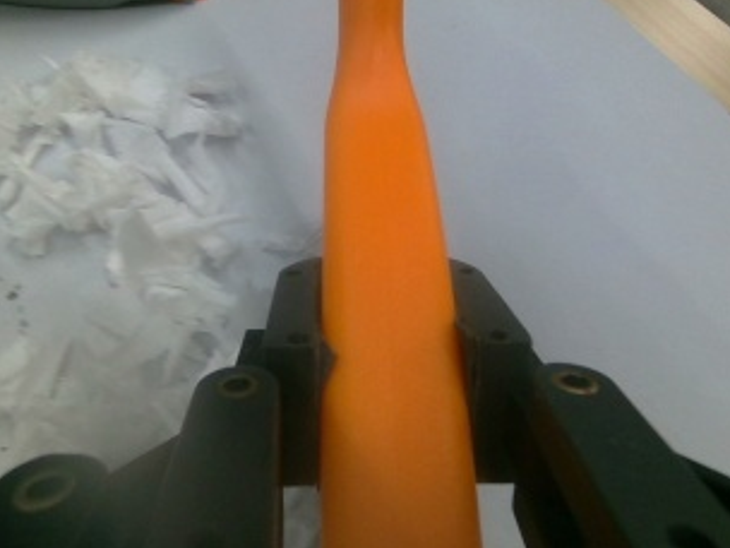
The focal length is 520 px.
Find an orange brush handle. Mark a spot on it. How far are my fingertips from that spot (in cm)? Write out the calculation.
Where the fingertips would meet: pixel (371, 301), depth ~ 11.2 cm
Orange brush handle: pixel (397, 448), depth ~ 7.2 cm
Ahead = object depth - fingertip depth = 7.2 - 11.2 = -4.0 cm
Right of the fingertips ~ 0.0 cm
Down from the fingertips ~ 1.8 cm
Distance = sqrt(ahead**2 + right**2 + down**2) = sqrt((-4.0)**2 + 0.0**2 + 1.8**2) = 4.4 cm
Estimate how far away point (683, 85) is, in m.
0.24
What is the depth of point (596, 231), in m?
0.19
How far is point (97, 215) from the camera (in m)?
0.17
